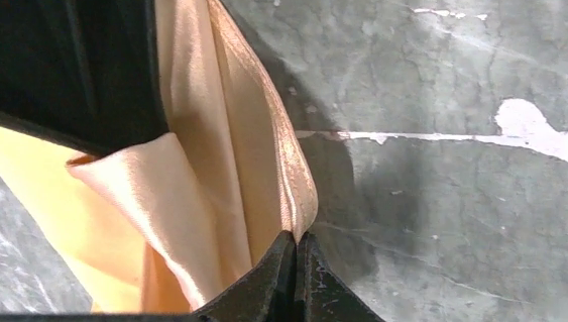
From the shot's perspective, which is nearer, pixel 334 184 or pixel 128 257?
pixel 334 184

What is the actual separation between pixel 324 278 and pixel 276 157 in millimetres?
65

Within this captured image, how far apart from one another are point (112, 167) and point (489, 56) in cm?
11.7

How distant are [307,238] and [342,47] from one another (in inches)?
2.41

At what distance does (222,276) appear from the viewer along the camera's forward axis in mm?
168

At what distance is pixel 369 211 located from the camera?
148 mm

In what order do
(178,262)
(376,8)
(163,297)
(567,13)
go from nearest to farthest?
(567,13)
(376,8)
(178,262)
(163,297)

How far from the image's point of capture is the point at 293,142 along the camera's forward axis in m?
0.151

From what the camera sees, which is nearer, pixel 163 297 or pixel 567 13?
pixel 567 13

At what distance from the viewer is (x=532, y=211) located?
0.405ft

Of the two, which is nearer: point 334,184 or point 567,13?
point 567,13

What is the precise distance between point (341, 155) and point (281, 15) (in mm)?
50

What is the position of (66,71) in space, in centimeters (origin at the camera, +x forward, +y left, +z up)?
(12.4, 5.9, 2.4)

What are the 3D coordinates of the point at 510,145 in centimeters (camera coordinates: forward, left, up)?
(12.2, -6.6, 0.4)

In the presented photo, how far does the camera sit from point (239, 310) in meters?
0.081

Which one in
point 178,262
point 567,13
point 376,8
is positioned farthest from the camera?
point 178,262

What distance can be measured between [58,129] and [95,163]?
0.059ft

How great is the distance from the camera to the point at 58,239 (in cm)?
21.8

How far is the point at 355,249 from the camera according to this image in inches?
6.04

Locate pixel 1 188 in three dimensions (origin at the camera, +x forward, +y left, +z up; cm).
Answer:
(24.4, 15.1, -1.5)

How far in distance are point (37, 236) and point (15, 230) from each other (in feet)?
0.060

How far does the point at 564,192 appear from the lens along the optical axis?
0.118 meters

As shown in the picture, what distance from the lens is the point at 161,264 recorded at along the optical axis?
189 millimetres
